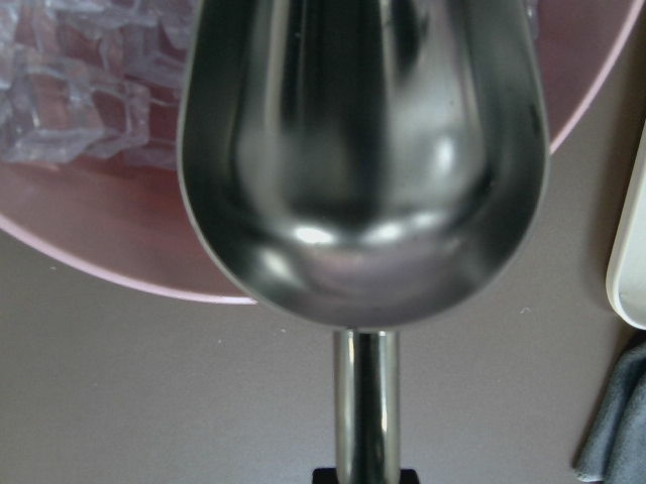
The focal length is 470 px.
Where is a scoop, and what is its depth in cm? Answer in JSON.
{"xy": [364, 136], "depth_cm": 11.9}
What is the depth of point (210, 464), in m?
0.259
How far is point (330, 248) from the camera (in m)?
0.118
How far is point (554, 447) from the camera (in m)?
0.297
